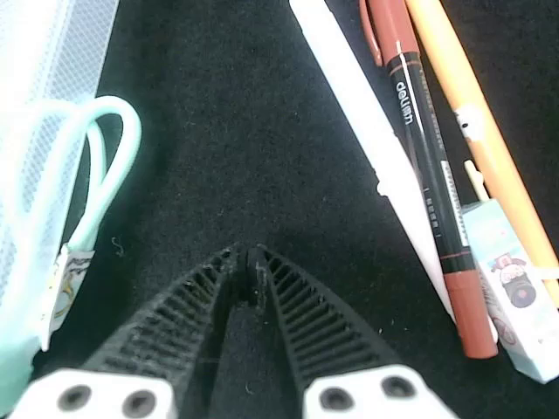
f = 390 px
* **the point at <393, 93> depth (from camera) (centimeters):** 16
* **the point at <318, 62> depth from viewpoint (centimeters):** 16
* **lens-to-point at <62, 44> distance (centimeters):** 15
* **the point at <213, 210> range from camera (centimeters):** 15
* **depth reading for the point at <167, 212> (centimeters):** 15
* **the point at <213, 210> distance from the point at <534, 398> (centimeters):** 14
